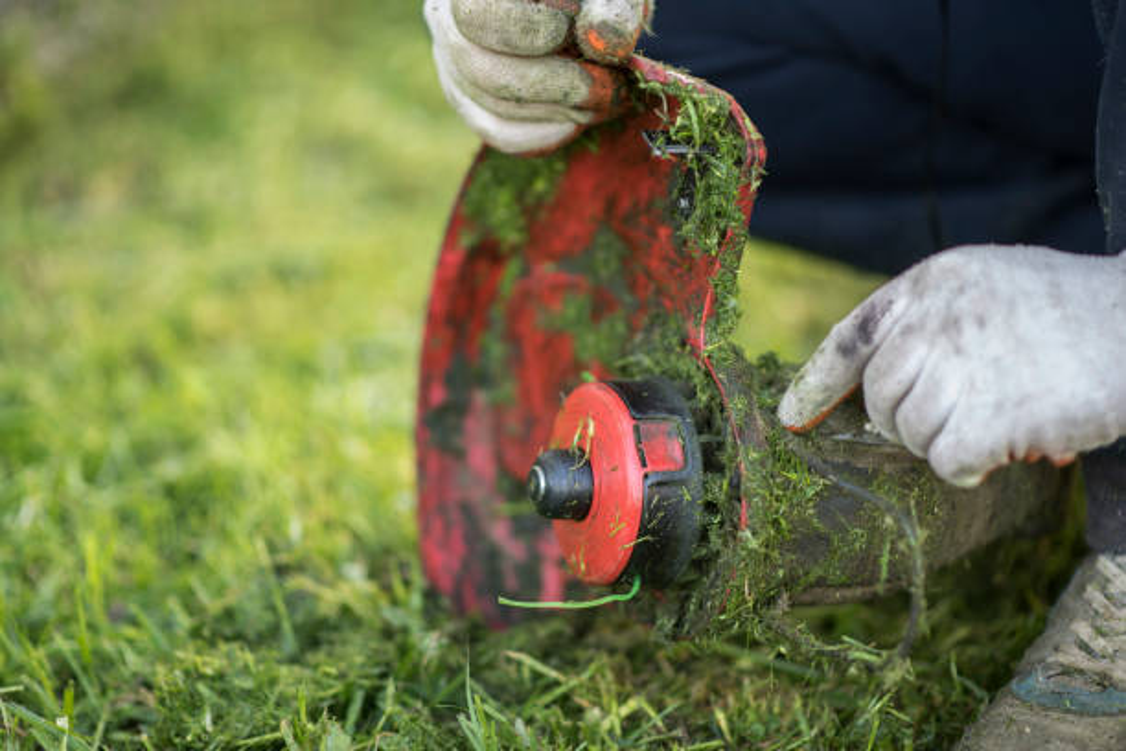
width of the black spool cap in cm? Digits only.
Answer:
3
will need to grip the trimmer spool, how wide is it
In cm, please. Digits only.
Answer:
9
